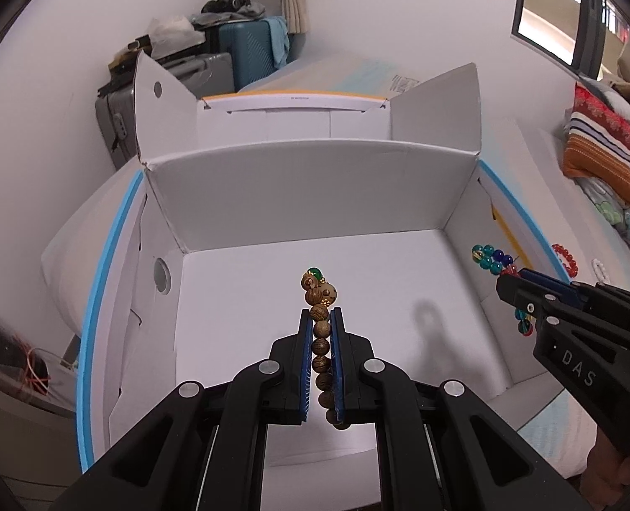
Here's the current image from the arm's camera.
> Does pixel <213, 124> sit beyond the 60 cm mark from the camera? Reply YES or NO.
NO
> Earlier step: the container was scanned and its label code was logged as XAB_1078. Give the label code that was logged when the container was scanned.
XAB_1078
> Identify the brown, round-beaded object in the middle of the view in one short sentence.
It is a string of brown beads, like a bracelet.
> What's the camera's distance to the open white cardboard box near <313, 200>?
It's 24.5 cm away.
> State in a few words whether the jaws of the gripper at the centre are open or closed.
Nearly closed, gripping something
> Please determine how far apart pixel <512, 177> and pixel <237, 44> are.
Around 95.7 cm.
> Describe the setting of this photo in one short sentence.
It is an indoor room with white walls, what looks like a bed, and suitcases in the background.
